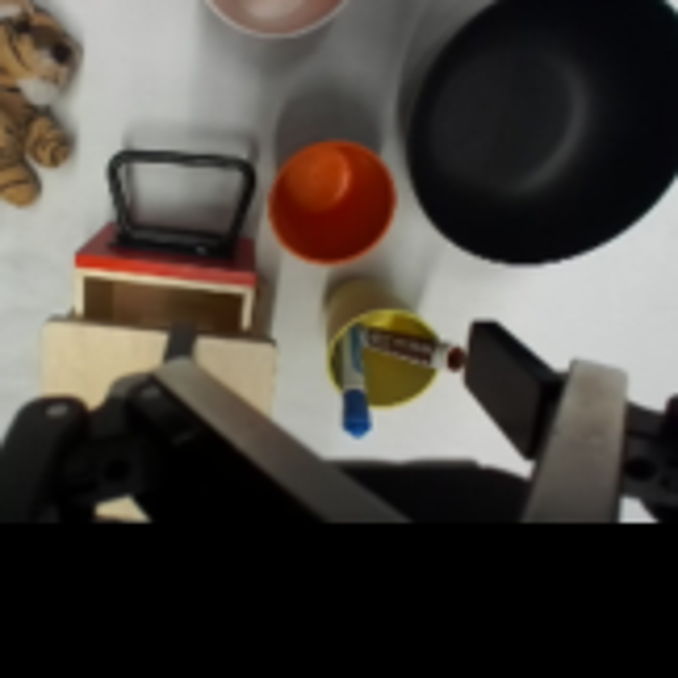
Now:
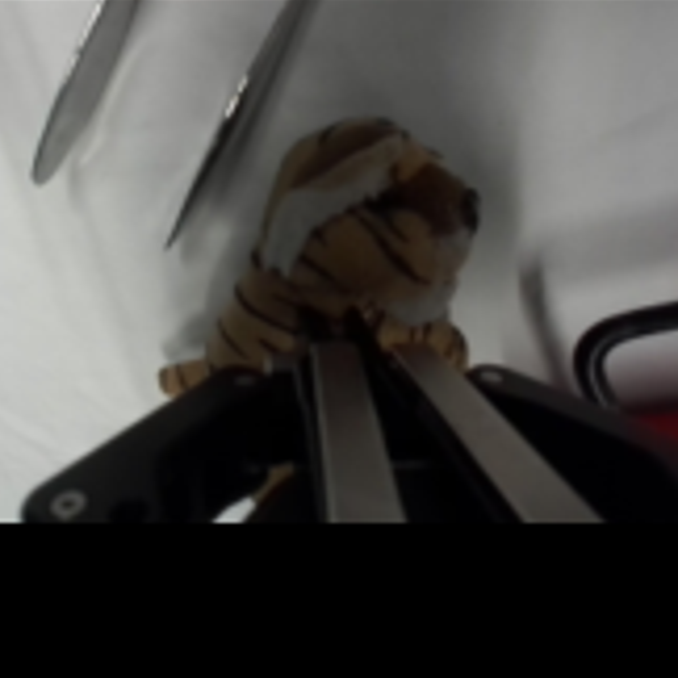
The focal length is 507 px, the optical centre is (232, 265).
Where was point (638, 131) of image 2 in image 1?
[173, 85]
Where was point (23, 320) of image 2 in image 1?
out of view
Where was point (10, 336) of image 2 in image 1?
out of view
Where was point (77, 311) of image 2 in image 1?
out of view
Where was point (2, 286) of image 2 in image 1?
out of view
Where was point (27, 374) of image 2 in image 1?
out of view
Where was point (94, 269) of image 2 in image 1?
out of view
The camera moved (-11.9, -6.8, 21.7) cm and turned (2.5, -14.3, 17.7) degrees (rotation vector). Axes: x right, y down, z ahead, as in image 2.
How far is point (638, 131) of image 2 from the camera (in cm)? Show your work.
In image 1: (173, 85)
Lens distortion: small
With the camera's turn undone = (173, 85) rotated by (-2.5, 14.3, -17.7) degrees = (251, 118)
Parallax in x = 251 - 638 = -387 px
Pixels from centre = 251 - 232 = 19 px
Depth = (focal length · move right - pixels from centre · move ahead) / parallax = (507 · (-11.9) - 19 · 21.7) / (-387) = (-6033.3 - 412.3) / (-387) = -6445.6 / (-387) = 16.7 cm
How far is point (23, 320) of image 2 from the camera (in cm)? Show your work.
In image 1: out of view, so can't triangulate
Depth ≈ 22.8 cm
